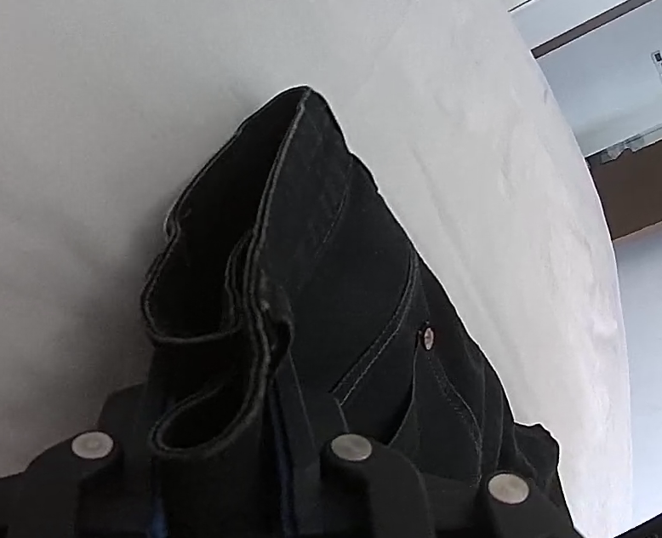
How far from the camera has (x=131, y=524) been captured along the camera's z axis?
69mm

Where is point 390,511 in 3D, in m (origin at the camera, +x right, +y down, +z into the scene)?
(0.010, 0.036, 0.073)

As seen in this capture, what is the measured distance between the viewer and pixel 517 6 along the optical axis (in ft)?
6.926

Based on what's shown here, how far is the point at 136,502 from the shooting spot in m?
0.074

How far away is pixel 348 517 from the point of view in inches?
3.07

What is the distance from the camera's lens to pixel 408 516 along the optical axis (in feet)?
0.236

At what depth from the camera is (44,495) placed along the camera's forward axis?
0.065 metres

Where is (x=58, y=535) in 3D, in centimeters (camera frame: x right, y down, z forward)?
(-3.5, 3.8, 5.8)

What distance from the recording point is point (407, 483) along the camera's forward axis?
8.0cm

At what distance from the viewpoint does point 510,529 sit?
2.80 inches
